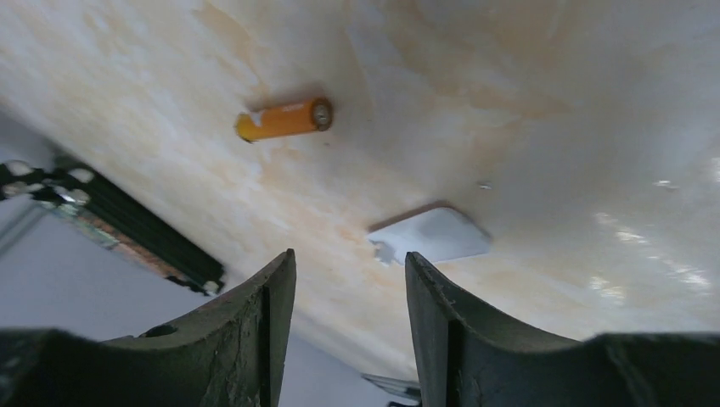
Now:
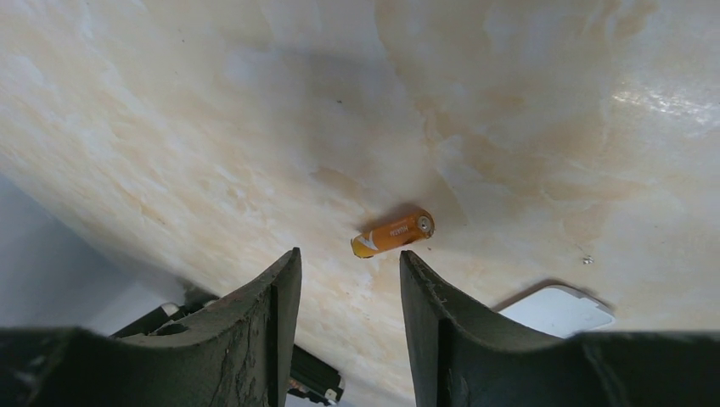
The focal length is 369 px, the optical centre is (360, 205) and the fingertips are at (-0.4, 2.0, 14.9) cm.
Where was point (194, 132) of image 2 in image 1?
out of view
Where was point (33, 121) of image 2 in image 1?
out of view
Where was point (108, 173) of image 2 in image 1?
out of view
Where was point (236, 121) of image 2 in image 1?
out of view
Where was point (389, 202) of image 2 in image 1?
[287, 74]
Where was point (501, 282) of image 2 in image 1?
[394, 196]
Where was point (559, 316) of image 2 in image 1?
[443, 242]
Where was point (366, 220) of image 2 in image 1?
[259, 93]
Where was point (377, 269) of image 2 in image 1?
[268, 160]
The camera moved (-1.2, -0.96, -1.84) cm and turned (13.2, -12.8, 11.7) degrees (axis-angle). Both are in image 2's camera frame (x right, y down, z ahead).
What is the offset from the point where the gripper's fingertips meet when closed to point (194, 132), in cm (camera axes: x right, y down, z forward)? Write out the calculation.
Same point in image 1: out of view, so can't triangulate
Depth ~ 16.0 cm
Right of the camera = (x - centre x) * depth / focal length = (194 - 360) * 16.0 / 369 = -7.2 cm
Down from the camera = (y - centre y) * depth / focal length = (132 - 205) * 16.0 / 369 = -3.2 cm
From the fingertips = (right, down, depth) - fingertips = (-7.2, -3.2, 16.0) - (-0.4, 2.0, 14.9) = (-6.8, -5.2, 1.1) cm
Between the fingers? no
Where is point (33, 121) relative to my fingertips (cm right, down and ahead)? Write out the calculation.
Same point in image 1: out of view, so can't triangulate
Depth ~ 23.6 cm
Right of the camera ~ -21.3 cm
Down from the camera ~ -5.5 cm
From the fingertips = (right, down, depth) - fingertips = (-21.3, -5.5, 23.6) - (-0.4, 2.0, 14.9) = (-20.9, -7.5, 8.7) cm
Between the fingers? no
